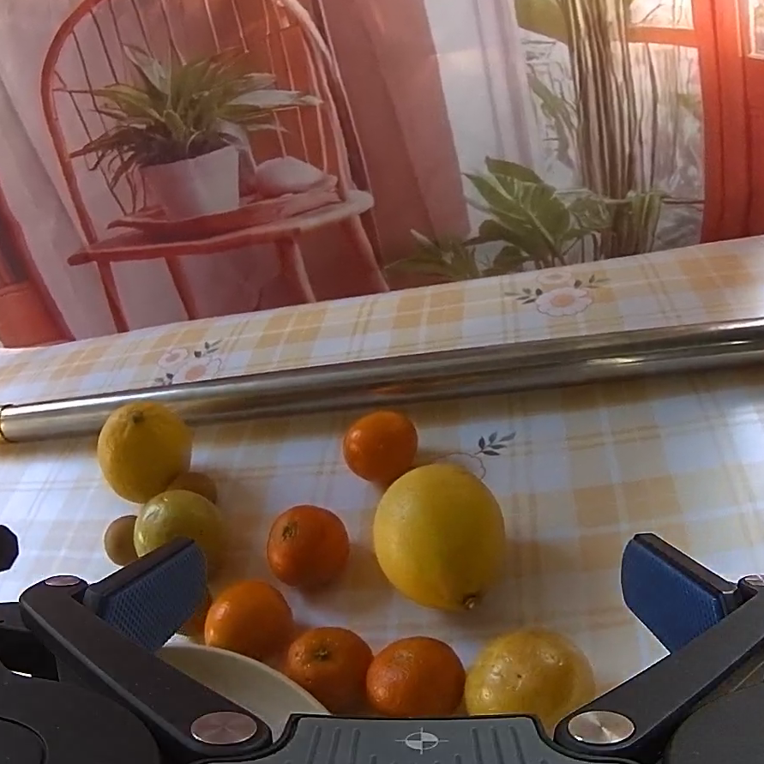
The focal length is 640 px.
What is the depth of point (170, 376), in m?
0.462
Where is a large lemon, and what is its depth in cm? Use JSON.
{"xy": [521, 670], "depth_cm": 19.5}
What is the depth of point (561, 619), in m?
0.252
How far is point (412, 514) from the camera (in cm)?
25.0
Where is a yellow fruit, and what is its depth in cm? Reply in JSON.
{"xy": [436, 527], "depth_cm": 24.3}
